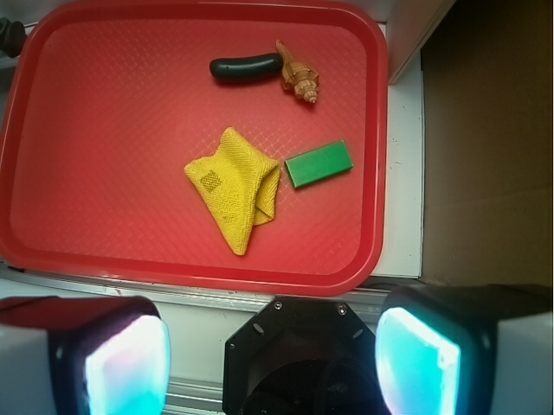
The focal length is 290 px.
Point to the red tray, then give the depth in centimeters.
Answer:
(103, 130), 30.1 centimeters

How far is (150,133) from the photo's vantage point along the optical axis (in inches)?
11.80

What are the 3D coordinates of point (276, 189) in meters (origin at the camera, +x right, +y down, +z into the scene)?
(0.013, -0.021, 0.281)

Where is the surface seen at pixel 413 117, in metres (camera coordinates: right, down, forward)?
(0.161, -0.101, 0.298)

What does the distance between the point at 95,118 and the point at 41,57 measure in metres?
0.115

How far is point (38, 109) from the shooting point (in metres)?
0.303

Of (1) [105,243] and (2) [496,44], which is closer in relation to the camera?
(2) [496,44]

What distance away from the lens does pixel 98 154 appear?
29.9 centimetres

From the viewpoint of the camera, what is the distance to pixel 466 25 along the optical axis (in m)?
0.214

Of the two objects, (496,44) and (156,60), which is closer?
(496,44)

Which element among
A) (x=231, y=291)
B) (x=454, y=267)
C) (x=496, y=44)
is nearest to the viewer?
(x=496, y=44)

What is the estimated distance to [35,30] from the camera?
0.998 ft

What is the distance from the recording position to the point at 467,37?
8.43 inches

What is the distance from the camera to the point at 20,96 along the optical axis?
29.8 centimetres

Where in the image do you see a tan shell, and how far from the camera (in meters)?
(299,79), 0.280 meters

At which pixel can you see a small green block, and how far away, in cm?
(319,162), 28.1 cm

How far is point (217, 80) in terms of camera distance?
11.96 inches

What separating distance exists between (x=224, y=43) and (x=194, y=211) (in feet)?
0.616

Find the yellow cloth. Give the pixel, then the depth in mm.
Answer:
(234, 183), 271 mm

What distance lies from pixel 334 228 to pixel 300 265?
0.051 m

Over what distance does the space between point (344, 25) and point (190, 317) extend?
354 millimetres
